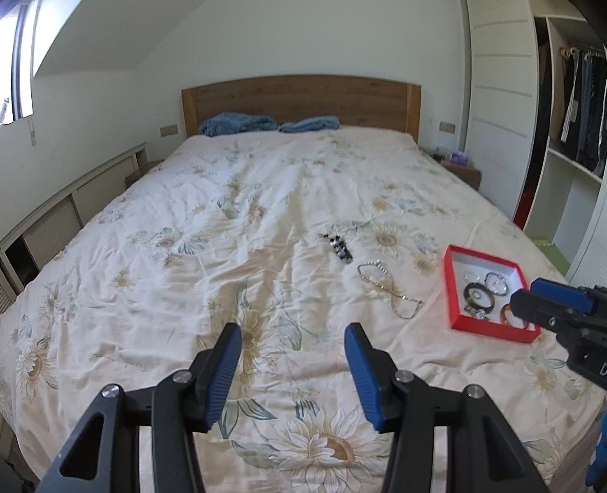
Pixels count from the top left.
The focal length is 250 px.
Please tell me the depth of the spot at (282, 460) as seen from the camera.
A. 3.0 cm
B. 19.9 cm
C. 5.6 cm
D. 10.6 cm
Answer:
B
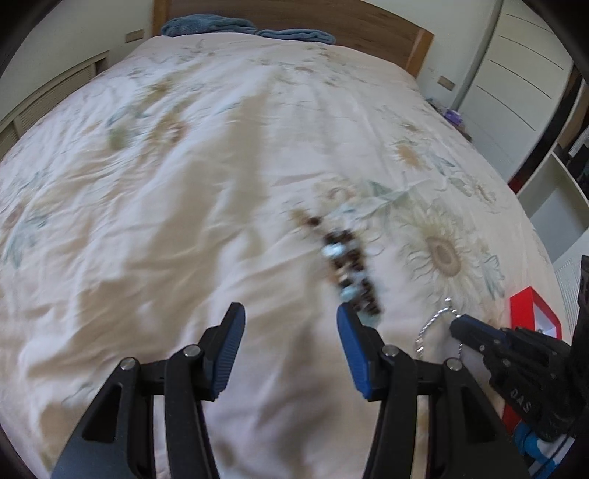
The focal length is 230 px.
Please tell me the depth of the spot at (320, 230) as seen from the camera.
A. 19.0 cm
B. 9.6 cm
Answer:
A
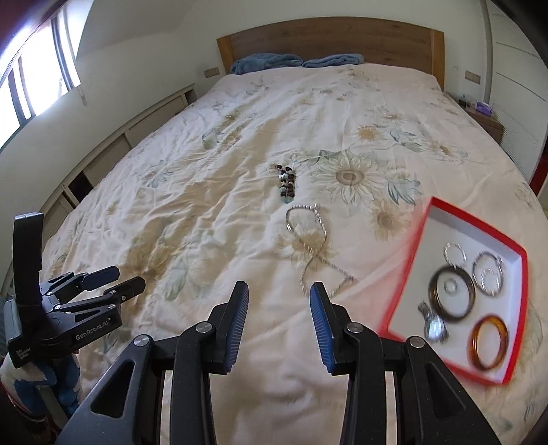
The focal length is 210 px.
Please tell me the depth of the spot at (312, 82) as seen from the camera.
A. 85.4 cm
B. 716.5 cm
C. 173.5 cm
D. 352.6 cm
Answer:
A
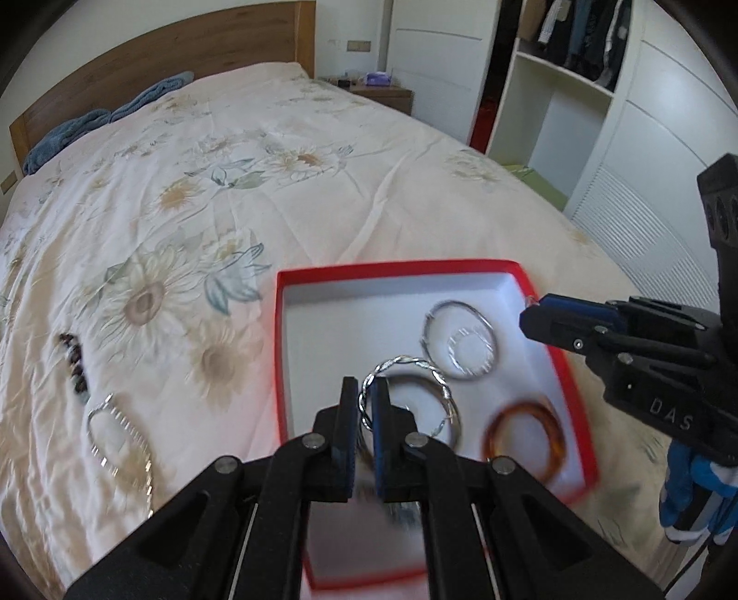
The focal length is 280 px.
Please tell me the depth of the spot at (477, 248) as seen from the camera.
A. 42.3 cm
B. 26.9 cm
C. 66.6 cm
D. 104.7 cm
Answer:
B
